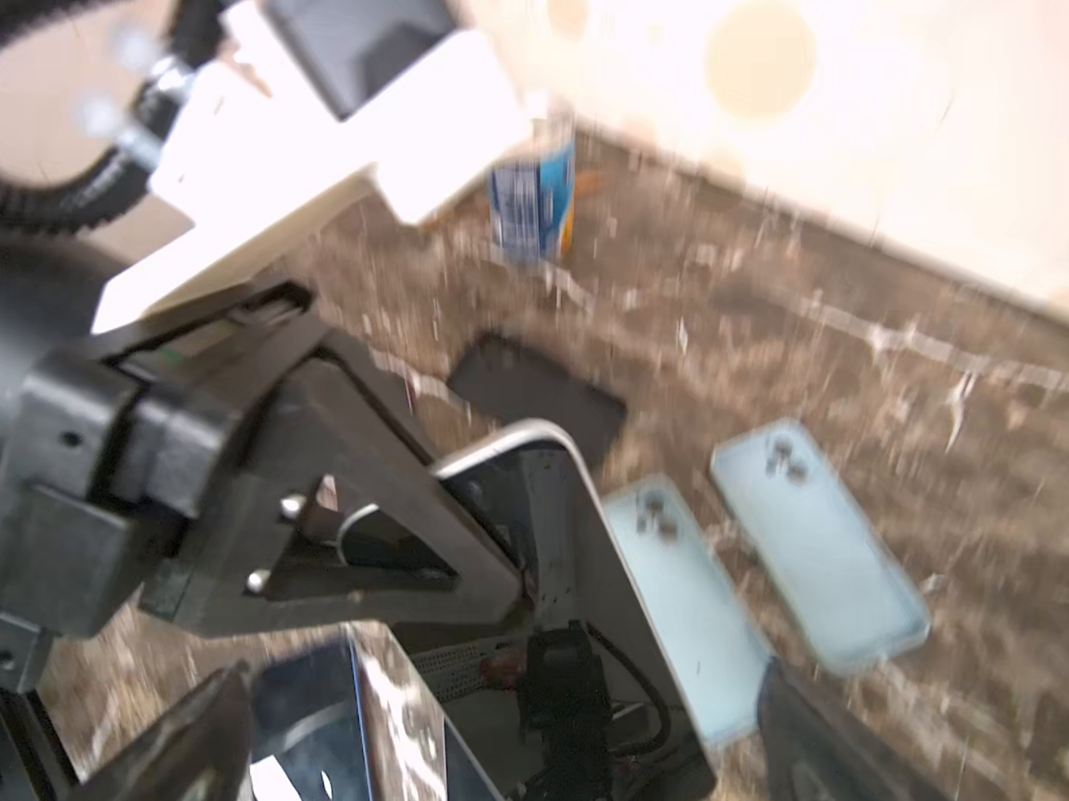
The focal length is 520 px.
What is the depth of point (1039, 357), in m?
0.416
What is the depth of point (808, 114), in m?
0.496
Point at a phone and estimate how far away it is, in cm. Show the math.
Location: (558, 693)
Edge pixels: (424, 680), (641, 599)
Size in pixels = sqrt((641 - 424)^2 + (680 - 599)^2) = 232 px
True size: about 6.8 cm
Distance = focal length * true size / size in pixels = 520 * 6.8 / 232 = 15.2 cm
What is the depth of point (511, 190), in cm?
45.3
